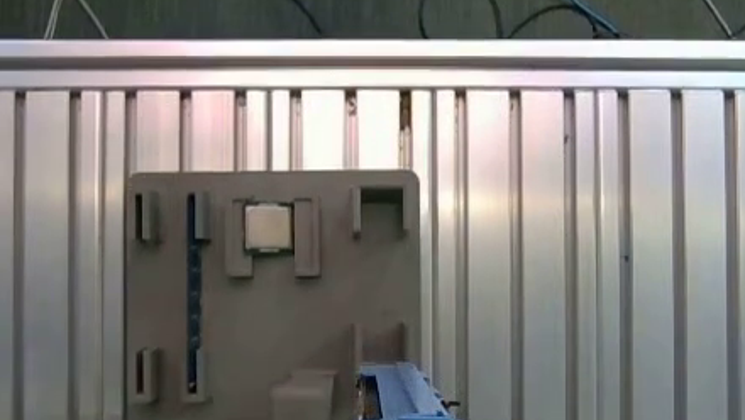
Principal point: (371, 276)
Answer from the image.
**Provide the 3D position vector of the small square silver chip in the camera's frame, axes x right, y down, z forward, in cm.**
(-7.1, -3.5, 46.9)

